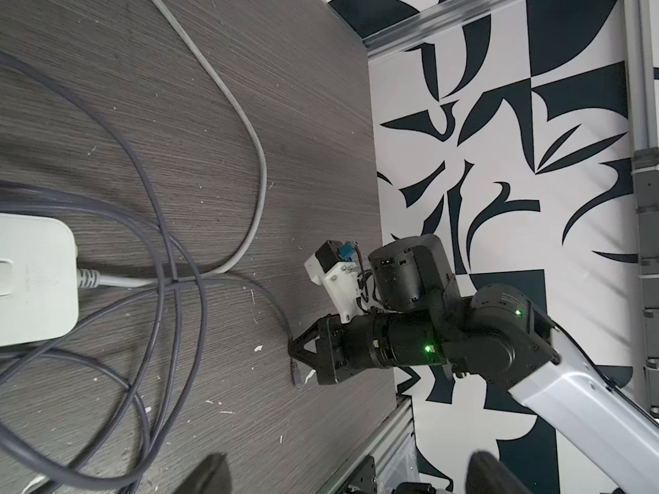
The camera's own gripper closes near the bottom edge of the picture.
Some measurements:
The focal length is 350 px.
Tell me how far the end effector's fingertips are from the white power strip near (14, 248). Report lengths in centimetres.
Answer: ~24 centimetres
